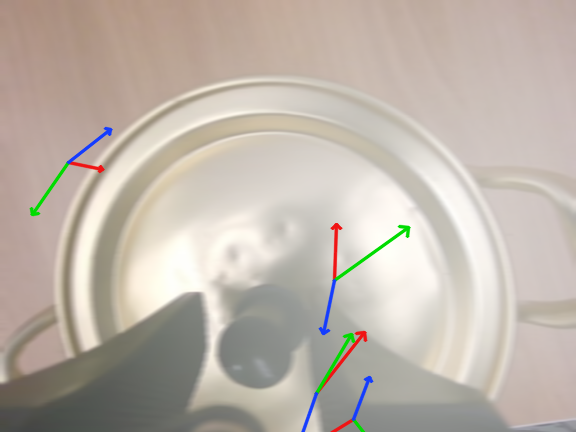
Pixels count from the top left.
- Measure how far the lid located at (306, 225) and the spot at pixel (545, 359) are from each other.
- 6.5 inches.
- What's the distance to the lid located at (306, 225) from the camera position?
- 5.1 inches.
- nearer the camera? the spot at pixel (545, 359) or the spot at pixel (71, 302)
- The spot at pixel (71, 302).
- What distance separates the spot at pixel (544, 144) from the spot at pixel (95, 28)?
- 10.1 inches.
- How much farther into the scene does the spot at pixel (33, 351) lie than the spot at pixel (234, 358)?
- 5.5 inches.
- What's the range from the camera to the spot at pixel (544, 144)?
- 6.9 inches.
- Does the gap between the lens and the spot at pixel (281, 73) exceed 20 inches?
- No.
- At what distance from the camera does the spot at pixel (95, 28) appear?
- 8.0 inches.
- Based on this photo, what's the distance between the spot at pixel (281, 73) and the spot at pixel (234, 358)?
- 5.9 inches.
